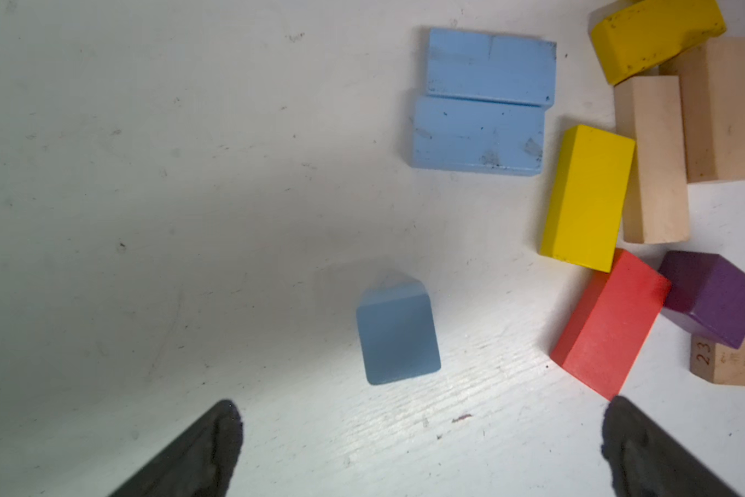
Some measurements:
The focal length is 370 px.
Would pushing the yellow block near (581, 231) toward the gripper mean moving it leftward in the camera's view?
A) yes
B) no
A

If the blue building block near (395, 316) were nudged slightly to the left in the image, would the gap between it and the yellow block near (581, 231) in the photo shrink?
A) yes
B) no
B

